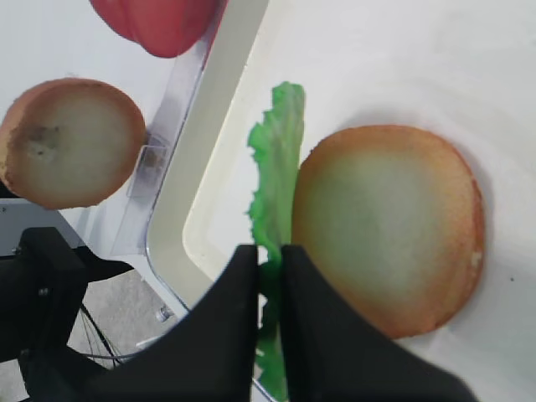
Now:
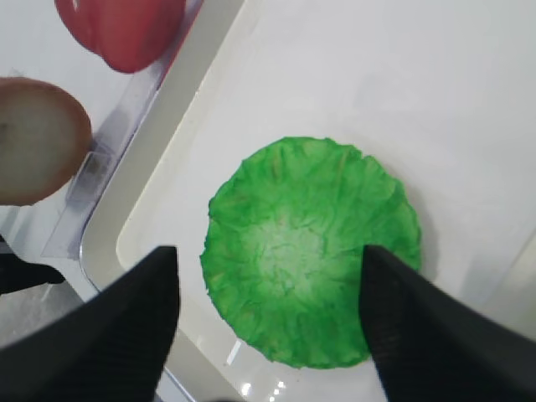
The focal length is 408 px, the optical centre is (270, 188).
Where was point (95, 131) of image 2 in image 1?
[148, 124]
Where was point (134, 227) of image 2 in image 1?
[197, 218]
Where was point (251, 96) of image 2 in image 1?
[305, 61]
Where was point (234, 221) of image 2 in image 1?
moved
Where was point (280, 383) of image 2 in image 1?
hidden
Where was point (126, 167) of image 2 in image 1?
[181, 158]
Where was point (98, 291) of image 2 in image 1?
[169, 286]
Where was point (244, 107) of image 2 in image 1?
[298, 75]
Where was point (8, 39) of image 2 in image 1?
[57, 41]
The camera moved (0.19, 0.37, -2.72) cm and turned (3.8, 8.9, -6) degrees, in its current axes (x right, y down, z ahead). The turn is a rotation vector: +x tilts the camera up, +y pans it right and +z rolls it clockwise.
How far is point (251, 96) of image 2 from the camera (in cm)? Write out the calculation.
Match in image 1: (305, 61)
Lens distortion: small
With the camera's turn undone = (305, 61) rotated by (-3.8, -8.9, 6) degrees = (253, 91)
Parallax in y = 91 - 96 = -5 px, too small to triangulate
Estimated depth: about 27.3 cm
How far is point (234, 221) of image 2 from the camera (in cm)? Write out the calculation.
Match in image 1: it moved, so can't triangulate
Estimated depth: about 18.7 cm
